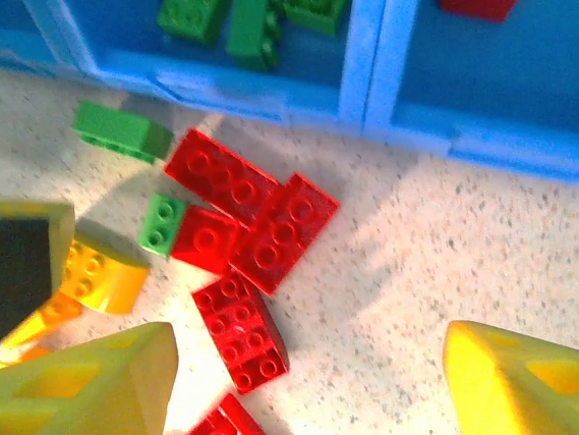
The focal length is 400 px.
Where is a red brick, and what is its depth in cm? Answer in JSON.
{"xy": [239, 328], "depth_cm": 22.0}
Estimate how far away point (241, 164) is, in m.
0.230
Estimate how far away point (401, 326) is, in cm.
22.9
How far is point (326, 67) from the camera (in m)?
0.247
